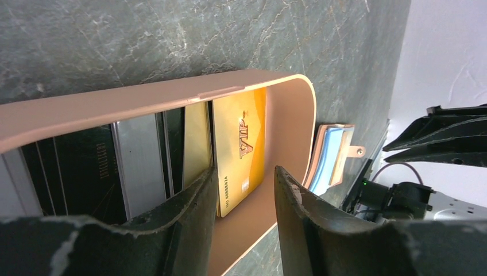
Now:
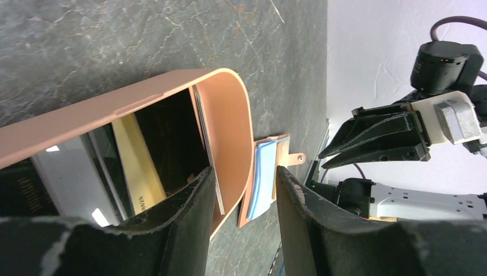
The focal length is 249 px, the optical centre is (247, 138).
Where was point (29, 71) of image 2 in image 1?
[192, 30]
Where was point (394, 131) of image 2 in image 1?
[476, 135]
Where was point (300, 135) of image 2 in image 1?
[362, 129]
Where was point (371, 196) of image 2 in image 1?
[429, 204]
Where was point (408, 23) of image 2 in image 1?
out of view
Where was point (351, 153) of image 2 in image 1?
[420, 151]
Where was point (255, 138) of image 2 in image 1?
[325, 123]
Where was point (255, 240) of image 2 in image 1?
hidden
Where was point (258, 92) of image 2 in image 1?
[335, 78]
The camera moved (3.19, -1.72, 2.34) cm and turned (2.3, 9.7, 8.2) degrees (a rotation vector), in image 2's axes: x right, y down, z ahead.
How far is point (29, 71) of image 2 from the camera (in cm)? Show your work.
Match in image 1: (192, 30)
Lens distortion: small
Corrected for the turn = (192, 30) rotated by (-2.3, -9.7, -8.2) degrees = (132, 48)
Shift in x = 132 - 29 = 103 px
Pixels from centre = 132 - 247 = -115 px
Depth = (focal length * move right - pixels from centre * move ahead) / shift = (249 * 3.19 - (-115) * 2.34) / 103 = (794.31 - (-269.1)) / 103 = 1063.41 / 103 = 10.3 cm
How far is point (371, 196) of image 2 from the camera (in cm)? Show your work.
Match in image 1: (429, 204)
Lens distortion: small
Corrected for the turn = (429, 204) rotated by (-2.3, -9.7, -8.2) degrees = (379, 186)
Shift in y = 186 - 196 = -10 px
Pixels from centre = 186 - 138 = 48 px
Depth = (focal length * move down - pixels from centre * move ahead) / shift = (249 * (-1.72) - 48 * 2.34) / (-10) = (-428.28 - 112.32) / (-10) = -540.6 / (-10) = 54.1 cm
